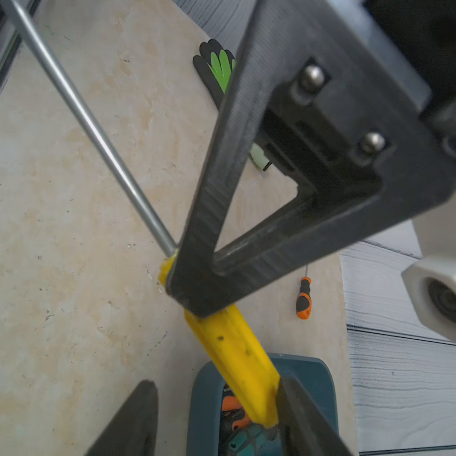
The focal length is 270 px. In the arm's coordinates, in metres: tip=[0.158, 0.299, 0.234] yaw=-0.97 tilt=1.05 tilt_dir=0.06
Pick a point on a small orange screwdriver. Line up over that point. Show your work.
Small orange screwdriver: at (302, 304)
Where the gripper would land: (221, 383)
Gap right in the picture ≈ 0.376 m
Gap up in the picture ≈ 0.073 m
Picture right, in the arm's axes = (cos(yaw), sin(yaw)) = (cos(-0.97), sin(-0.97)) = (0.565, -0.825)
Picture up, in the arm's axes = (-sin(yaw), cos(yaw)) = (0.825, 0.565)
Move = gap right * picture right + gap up * picture up = 0.376 * (0.565, -0.825) + 0.073 * (0.825, 0.565) = (0.273, -0.269) m
Target = tip + move = (0.158, 0.299) + (0.273, -0.269) = (0.431, 0.030) m
Length of the move = sqrt(0.273^2 + (-0.269)^2) = 0.383 m
Lined up before the move (within 0.02 m)? 0.383 >= 0.02, so no
